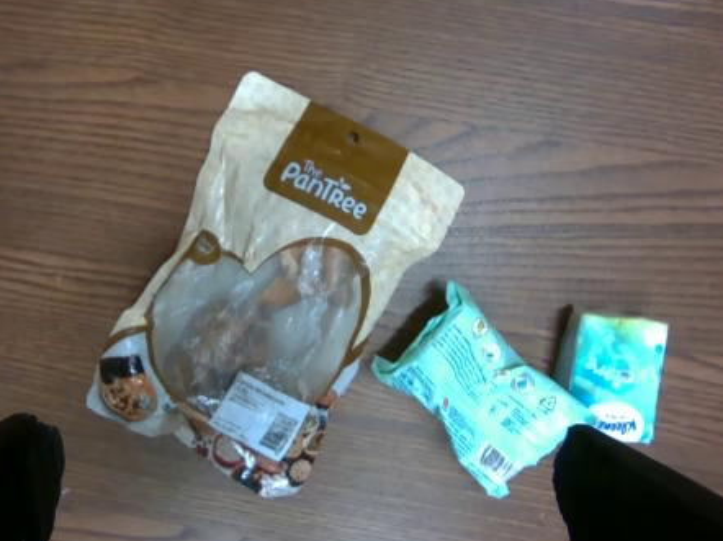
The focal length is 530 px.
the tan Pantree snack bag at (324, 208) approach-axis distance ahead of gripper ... 216mm
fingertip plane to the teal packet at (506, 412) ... 169mm
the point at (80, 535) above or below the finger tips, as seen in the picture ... below
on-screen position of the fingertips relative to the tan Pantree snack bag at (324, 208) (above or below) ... below
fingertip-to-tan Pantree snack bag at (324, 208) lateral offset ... 13mm to the right
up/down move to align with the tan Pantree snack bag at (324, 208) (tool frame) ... 36mm down
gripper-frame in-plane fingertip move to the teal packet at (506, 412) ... 120mm to the right and 145mm down
